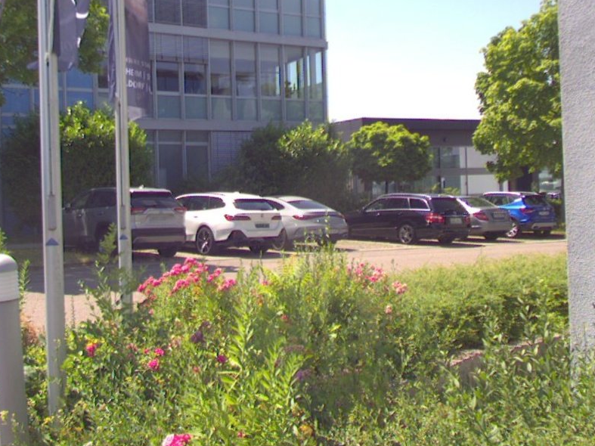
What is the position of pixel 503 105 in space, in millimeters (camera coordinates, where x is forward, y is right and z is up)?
(29040, 7733, 4342)

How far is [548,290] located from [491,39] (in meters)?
25.3

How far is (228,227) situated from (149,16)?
1108 cm

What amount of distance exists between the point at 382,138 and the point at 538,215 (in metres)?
10.8

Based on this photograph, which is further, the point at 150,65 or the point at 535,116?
the point at 535,116

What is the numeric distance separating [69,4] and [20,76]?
36.0 ft

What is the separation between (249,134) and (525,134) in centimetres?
1060

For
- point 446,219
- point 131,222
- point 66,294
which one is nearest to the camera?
point 131,222

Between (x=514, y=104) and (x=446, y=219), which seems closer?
(x=446, y=219)

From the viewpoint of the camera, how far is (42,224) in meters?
4.25

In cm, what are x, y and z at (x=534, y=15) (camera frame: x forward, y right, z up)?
(2738, 840, 723)

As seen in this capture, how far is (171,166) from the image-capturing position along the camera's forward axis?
94.2 feet

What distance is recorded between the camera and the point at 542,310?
974cm

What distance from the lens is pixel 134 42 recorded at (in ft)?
22.2

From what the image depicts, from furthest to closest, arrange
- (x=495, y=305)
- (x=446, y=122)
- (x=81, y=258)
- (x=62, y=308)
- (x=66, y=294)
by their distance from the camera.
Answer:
(x=446, y=122)
(x=81, y=258)
(x=66, y=294)
(x=62, y=308)
(x=495, y=305)

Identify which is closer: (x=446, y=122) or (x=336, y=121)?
(x=336, y=121)

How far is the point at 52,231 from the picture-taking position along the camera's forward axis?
14.2ft

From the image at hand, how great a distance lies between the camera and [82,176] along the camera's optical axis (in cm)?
2194

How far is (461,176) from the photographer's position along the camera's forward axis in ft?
169

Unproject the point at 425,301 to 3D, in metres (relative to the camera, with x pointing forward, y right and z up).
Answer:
(8.67, 1.41, -0.85)

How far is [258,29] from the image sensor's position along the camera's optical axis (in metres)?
31.0

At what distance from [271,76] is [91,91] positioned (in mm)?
12275

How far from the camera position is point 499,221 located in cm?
2406
